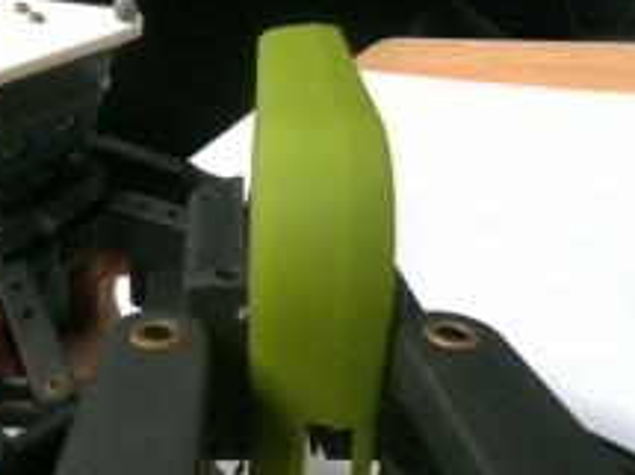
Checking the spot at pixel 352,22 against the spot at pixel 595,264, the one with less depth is the spot at pixel 595,264.
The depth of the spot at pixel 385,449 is eight centimetres.
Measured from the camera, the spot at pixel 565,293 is thirty-four centimetres away.
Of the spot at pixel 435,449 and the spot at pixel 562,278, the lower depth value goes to the spot at pixel 435,449.
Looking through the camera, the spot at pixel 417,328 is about eight centimetres away.
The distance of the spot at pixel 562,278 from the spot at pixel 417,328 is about twenty-nine centimetres.
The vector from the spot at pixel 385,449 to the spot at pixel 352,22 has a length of one hundred fifty-eight centimetres.
